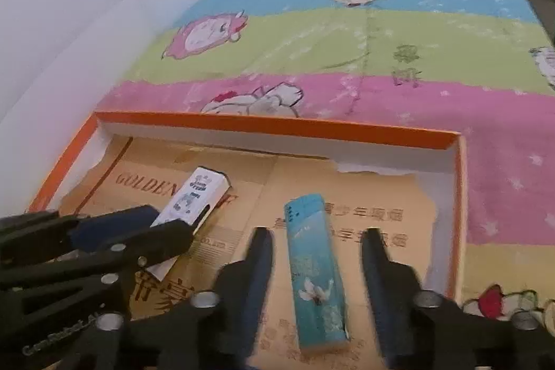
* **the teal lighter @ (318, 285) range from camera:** 13.9 centimetres
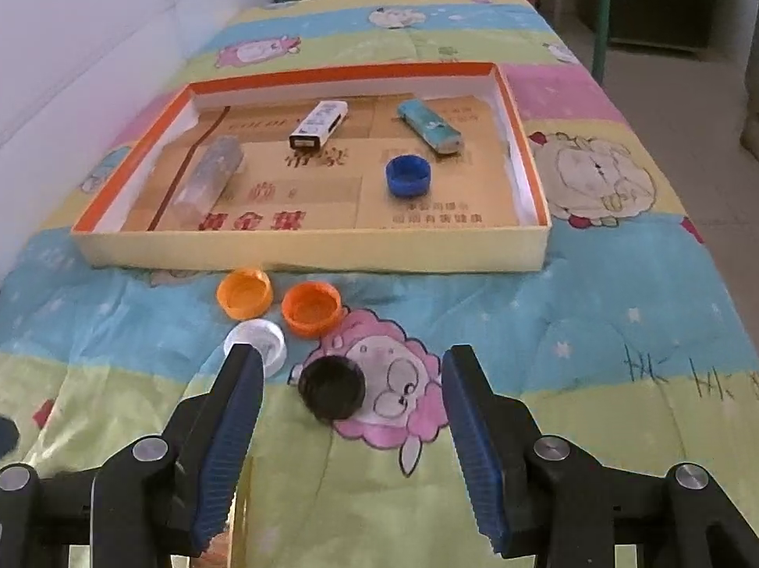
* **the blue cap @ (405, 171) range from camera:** 32.9 centimetres
